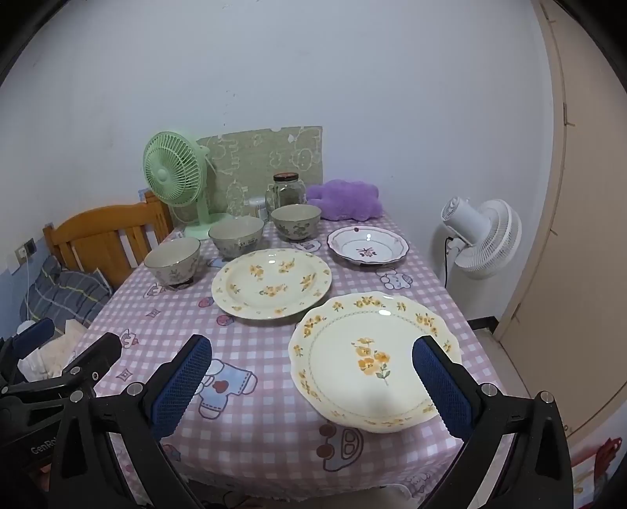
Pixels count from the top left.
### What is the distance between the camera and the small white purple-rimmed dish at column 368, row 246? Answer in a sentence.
From where the picture was taken, the small white purple-rimmed dish at column 368, row 246 is about 0.543 meters away.

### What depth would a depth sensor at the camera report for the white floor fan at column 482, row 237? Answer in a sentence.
The camera's distance to the white floor fan at column 482, row 237 comes out to 0.609 meters.

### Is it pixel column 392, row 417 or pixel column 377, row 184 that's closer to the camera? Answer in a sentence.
Comparing how far pixel column 392, row 417 and pixel column 377, row 184 are from the camera, the nearer is pixel column 392, row 417.

